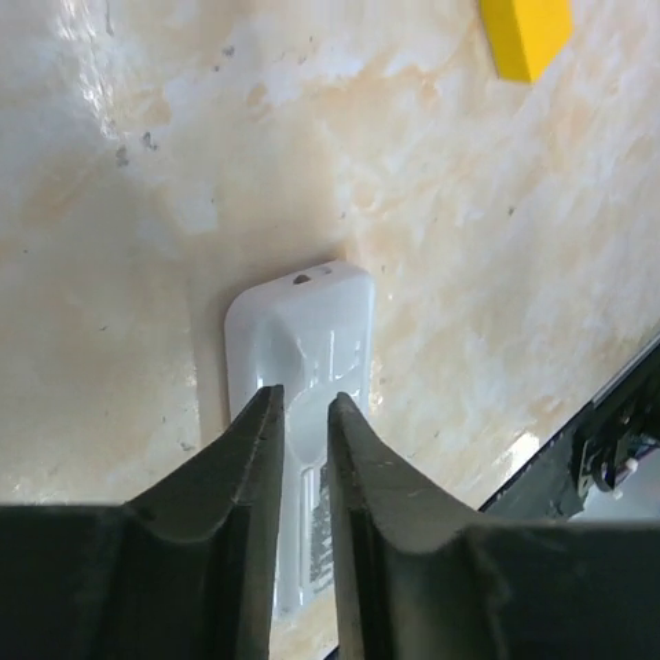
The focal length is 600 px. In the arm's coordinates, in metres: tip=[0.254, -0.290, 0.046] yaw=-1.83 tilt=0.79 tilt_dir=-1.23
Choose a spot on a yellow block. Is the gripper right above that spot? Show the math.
Yellow block: at (528, 28)
Going straight down, the gripper lands at: (248, 372)
Offset right in the image ≈ 0.104 m
Offset up in the image ≈ 0.087 m
Image right, in the arm's axes = (cos(yaw), sin(yaw)) = (cos(-1.83), sin(-1.83)) = (-0.256, -0.967)
Image up, in the arm's axes = (-sin(yaw), cos(yaw)) = (0.967, -0.256)
Move = offset right * image right + offset up * image up = 0.104 * (-0.256, -0.967) + 0.087 * (0.967, -0.256) = (0.058, -0.123) m
New position = tip + move = (0.254, -0.290) + (0.058, -0.123) = (0.312, -0.413) m
Distance to move = sqrt(0.058^2 + (-0.123)^2) = 0.136 m
Lined up (within 0.02 m)? 0.136 >= 0.02, so no
